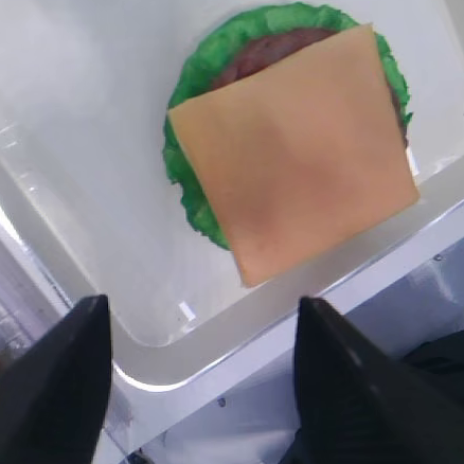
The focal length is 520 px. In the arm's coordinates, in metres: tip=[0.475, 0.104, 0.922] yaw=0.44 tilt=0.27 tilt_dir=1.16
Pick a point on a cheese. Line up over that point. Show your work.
Cheese: pixel (296, 152)
Where the gripper would land: (143, 202)
Gap right in the image ≈ 0.057 m
Gap up in the image ≈ 0.029 m
Image right, in the arm's axes = (cos(yaw), sin(yaw)) = (cos(0.44), sin(0.44)) = (0.905, 0.426)
Image up, in the arm's axes = (-sin(yaw), cos(yaw)) = (-0.426, 0.905)
Move = gap right * image right + gap up * image up = 0.057 * (0.905, 0.426) + 0.029 * (-0.426, 0.905) = (0.039, 0.051) m
Goal = tip + move = (0.475, 0.104) + (0.039, 0.051) = (0.514, 0.155) m
Length of the move = sqrt(0.039^2 + 0.051^2) = 0.064 m
Lined up before the move (within 0.02 m)? 0.064 >= 0.02, so no
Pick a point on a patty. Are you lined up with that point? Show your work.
Patty: pixel (265, 51)
Where the gripper would land: (143, 202)
Gap right in the image ≈ 0.045 m
Gap up in the image ≈ 0.067 m
Image right, in the arm's axes = (cos(yaw), sin(yaw)) = (cos(0.44), sin(0.44)) = (0.905, 0.426)
Image up, in the arm's axes = (-sin(yaw), cos(yaw)) = (-0.426, 0.905)
Move = gap right * image right + gap up * image up = 0.045 * (0.905, 0.426) + 0.067 * (-0.426, 0.905) = (0.012, 0.080) m
Goal = tip + move = (0.475, 0.104) + (0.012, 0.080) = (0.487, 0.184) m
Length of the move = sqrt(0.012^2 + 0.080^2) = 0.081 m
Lined up (within 0.02 m)? 0.081 >= 0.02, so no
